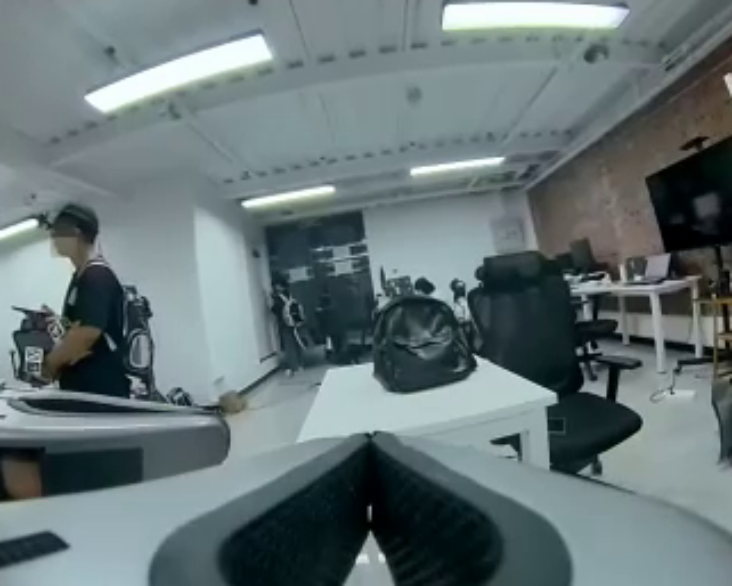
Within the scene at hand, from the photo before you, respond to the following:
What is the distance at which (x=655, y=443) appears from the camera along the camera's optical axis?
1.484 metres

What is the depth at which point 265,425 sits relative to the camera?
3175mm

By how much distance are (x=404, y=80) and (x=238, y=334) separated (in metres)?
3.583

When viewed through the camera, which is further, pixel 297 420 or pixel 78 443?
pixel 297 420

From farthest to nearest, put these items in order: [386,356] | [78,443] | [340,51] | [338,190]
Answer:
[338,190] > [340,51] > [386,356] > [78,443]

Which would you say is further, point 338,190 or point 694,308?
point 338,190

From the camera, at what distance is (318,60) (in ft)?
7.443

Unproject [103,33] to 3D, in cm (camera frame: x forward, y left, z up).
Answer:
(147.5, 162.3, 155.3)

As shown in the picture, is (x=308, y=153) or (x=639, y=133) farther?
(x=308, y=153)

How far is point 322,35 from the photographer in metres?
2.008

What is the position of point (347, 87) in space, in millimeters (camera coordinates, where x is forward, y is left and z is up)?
(2710, 167, 1789)

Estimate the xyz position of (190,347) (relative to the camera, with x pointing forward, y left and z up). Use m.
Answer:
(3.588, 1.937, -0.622)

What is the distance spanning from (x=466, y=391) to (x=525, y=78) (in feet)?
10.624

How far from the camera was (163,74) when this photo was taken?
1.556 metres

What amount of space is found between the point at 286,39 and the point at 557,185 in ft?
14.277

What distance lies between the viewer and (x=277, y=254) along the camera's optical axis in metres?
5.117

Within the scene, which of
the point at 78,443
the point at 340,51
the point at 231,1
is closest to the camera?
the point at 78,443

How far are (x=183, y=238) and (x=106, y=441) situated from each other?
411.4 cm

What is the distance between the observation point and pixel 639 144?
111.51 inches

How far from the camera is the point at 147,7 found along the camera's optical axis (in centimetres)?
141.3

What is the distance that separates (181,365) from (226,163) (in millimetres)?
2403

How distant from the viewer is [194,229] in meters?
3.670

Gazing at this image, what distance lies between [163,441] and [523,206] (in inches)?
220.74
